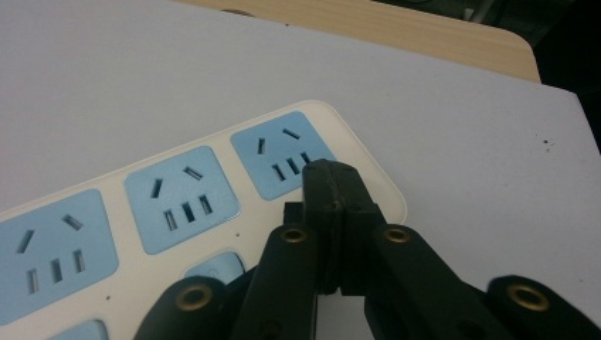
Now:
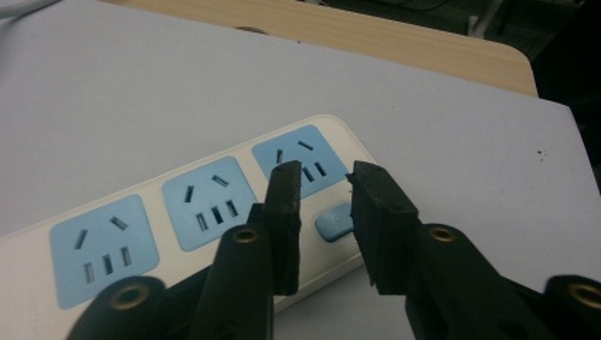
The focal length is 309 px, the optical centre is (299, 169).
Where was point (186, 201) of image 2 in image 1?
[153, 197]
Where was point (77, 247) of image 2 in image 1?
[20, 250]
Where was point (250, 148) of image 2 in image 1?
[228, 136]
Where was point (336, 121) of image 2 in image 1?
[326, 106]
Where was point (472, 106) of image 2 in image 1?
[473, 94]
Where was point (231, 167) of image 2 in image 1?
[207, 158]
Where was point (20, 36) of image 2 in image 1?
out of view
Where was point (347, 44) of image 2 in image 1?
[340, 28]
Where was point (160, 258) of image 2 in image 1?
[120, 263]
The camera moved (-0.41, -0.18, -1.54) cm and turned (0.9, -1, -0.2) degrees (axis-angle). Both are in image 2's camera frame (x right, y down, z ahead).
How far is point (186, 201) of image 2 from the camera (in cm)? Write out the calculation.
Same point in image 1: (153, 197)
Lens distortion: small
Corrected for the turn = (153, 197) rotated by (-0.9, 1, 0.2) degrees = (159, 201)
Shift in x = 159 − 186 = -27 px
Pixels from centre = 159 − 299 = -140 px
Depth = (focal length × move right − pixels from centre × move ahead) ÷ shift = (309 × (-0.41) − (-140) × (-1.54)) ÷ (-27) = (-126.69 − 215.6) ÷ (-27) = -342.29 ÷ (-27) = 12.7 cm
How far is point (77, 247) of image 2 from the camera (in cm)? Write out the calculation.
Same point in image 1: (20, 250)
Lens distortion: small
Corrected for the turn = (20, 250) rotated by (-0.9, 1, 0.2) degrees = (28, 253)
Shift in x = 28 − 77 = -49 px
Pixels from centre = 28 − 299 = -271 px
Depth = (focal length × move right − pixels from centre × move ahead) ÷ shift = (309 × (-0.41) − (-271) × (-1.54)) ÷ (-49) = (-126.69 − 417.34) ÷ (-49) = -544.03 ÷ (-49) = 11.1 cm
